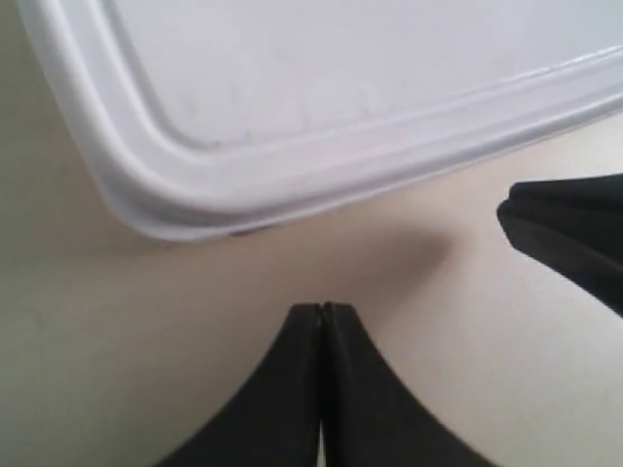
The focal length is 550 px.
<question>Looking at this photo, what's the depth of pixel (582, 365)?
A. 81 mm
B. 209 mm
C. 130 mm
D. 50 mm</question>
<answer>B</answer>
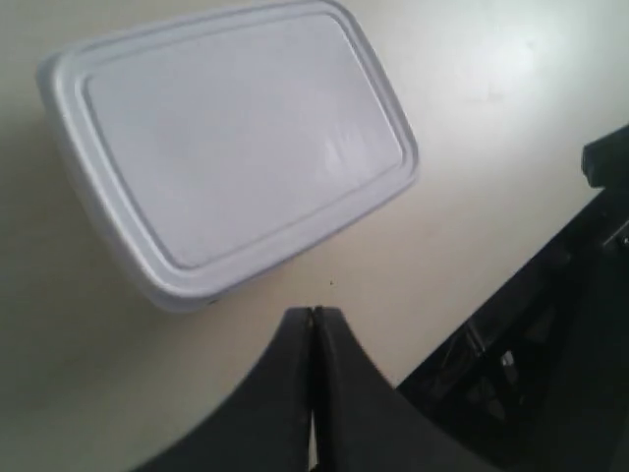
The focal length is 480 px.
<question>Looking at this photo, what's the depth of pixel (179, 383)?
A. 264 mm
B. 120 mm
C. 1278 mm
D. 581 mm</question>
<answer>A</answer>
